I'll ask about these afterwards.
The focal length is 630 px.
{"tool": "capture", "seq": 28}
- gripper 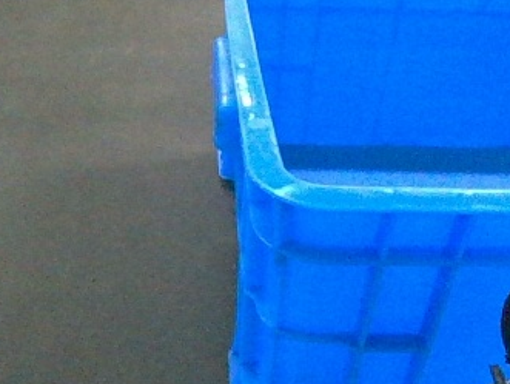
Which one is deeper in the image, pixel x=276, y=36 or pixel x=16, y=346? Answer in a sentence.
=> Pixel x=276, y=36 is deeper.
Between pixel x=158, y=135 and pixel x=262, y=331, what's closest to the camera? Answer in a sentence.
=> That's pixel x=262, y=331.
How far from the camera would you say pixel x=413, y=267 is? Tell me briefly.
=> Roughly 256 mm from the viewpoint.
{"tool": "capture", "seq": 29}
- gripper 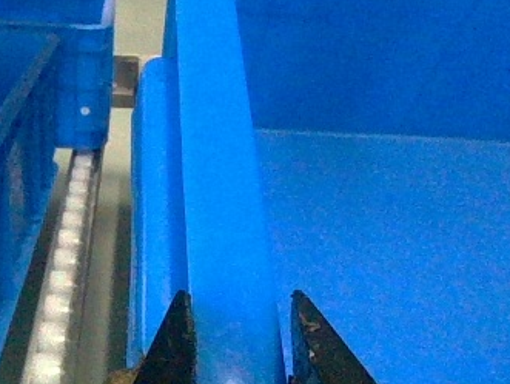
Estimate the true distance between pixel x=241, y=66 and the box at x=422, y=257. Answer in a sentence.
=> It's about 205 mm.
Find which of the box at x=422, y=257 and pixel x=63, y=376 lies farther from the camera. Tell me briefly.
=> Looks like pixel x=63, y=376.
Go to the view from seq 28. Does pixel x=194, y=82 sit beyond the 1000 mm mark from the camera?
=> Nope
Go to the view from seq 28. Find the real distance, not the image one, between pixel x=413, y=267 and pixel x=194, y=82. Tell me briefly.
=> Estimated: 525 mm.
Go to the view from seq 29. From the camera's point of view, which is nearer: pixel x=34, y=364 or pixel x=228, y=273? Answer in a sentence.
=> The nearer one is pixel x=228, y=273.
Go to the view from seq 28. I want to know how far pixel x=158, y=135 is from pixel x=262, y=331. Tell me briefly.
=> Estimated: 359 mm.
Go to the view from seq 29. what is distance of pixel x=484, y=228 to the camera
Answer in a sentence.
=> It's about 335 mm away.
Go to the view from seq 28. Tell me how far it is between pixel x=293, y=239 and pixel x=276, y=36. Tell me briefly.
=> About 314 mm apart.
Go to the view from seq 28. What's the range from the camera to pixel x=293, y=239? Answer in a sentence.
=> It's 249 mm away.
